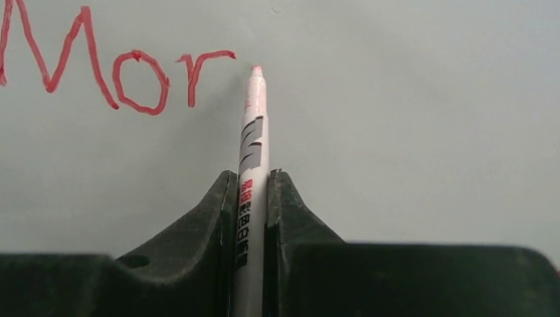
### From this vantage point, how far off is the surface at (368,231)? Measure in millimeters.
278 millimeters

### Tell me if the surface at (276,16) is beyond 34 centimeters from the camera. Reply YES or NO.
NO

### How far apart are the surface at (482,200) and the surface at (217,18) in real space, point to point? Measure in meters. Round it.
0.20 meters

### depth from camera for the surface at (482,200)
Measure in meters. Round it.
0.28 meters

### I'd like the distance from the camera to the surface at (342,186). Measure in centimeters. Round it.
25 centimeters

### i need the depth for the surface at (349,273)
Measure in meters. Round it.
0.03 meters

